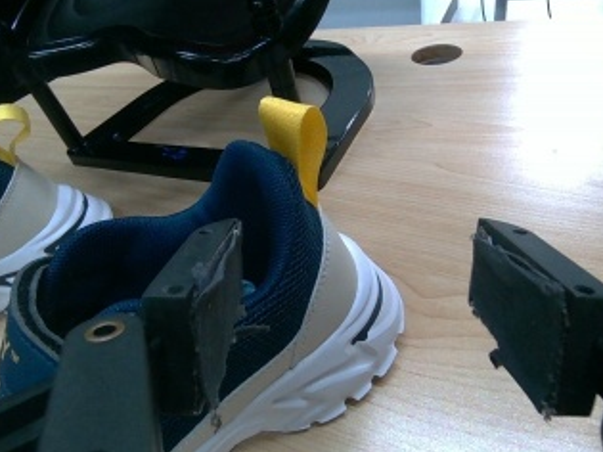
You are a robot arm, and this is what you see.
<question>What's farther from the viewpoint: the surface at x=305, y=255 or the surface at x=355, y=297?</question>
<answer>The surface at x=355, y=297, it's more distant.</answer>
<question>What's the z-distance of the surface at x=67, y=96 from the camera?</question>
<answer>Roughly 55.7cm from the viewpoint.</answer>
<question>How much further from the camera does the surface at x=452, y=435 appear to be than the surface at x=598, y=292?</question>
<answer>I'd say 9.4cm.</answer>
